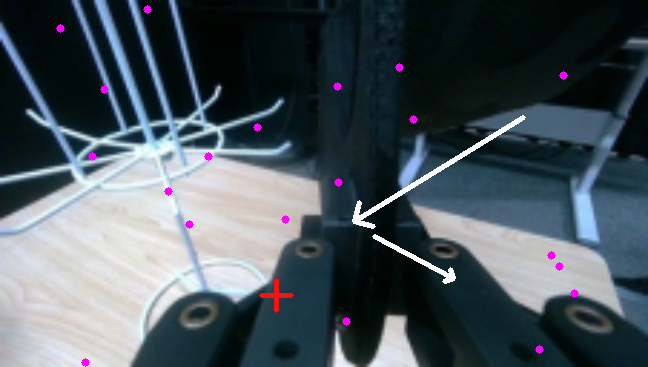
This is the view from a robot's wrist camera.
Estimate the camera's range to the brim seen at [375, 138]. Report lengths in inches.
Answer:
Depth: 2.3 inches.
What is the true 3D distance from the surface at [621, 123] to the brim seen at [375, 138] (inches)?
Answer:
It's about 67.1 inches.
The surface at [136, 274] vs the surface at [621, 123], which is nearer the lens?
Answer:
Closer: the surface at [136, 274]
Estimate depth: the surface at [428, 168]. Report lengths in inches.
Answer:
Its depth is about 70.1 inches.
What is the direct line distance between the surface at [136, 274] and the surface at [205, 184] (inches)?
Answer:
The distance is about 7.9 inches.
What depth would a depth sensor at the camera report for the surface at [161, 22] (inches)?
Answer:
About 47.0 inches from the camera.
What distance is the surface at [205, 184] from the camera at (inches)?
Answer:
Depth: 22.5 inches.
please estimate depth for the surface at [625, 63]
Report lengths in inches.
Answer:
Close to 49.5 inches.
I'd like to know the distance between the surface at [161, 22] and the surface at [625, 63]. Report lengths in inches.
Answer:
About 68.6 inches.
